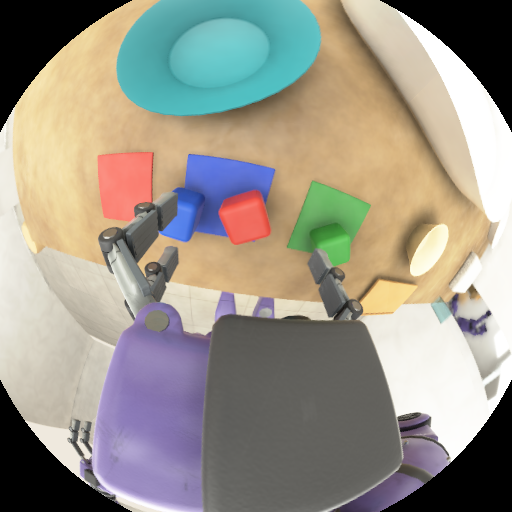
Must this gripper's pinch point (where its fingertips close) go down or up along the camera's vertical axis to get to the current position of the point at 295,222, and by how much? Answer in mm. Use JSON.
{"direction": "up", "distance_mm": 37}

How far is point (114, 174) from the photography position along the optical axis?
169mm

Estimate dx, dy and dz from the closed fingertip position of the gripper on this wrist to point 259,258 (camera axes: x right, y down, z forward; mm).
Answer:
(14, 15, 122)

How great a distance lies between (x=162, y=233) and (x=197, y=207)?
0.180 ft

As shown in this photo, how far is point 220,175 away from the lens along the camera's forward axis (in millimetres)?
191

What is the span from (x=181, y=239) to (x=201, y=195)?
6.0 cm

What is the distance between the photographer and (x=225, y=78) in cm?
11.4

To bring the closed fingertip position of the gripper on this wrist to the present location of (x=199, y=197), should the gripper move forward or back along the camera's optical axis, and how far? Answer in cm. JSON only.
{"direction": "forward", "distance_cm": 3.6}

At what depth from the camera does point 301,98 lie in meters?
0.134

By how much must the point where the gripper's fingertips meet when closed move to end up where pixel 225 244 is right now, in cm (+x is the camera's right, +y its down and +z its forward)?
(-3.8, -0.6, 10.4)

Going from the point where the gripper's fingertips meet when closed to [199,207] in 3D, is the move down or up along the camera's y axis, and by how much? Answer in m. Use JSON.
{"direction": "up", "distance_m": 0.044}

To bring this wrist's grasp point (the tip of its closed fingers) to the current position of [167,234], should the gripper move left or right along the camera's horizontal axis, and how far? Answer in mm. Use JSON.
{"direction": "left", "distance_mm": 97}

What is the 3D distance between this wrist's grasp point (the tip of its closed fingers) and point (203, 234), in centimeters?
11.7

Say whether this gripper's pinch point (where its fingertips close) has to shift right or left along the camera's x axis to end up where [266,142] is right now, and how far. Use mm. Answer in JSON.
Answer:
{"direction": "right", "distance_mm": 21}

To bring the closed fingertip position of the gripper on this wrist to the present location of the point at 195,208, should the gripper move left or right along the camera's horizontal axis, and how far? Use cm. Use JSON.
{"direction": "left", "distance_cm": 5.7}

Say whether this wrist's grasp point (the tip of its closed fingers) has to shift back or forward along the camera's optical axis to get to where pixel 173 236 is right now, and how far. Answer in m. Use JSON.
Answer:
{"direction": "forward", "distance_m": 0.032}

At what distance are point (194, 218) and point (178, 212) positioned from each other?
1.9cm

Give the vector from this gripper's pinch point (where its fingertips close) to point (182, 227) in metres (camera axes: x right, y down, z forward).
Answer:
(-0.075, -0.021, 0.025)

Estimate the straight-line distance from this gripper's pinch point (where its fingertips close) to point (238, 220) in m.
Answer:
0.043

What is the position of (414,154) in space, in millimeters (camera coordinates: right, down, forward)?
(258, -165, 156)
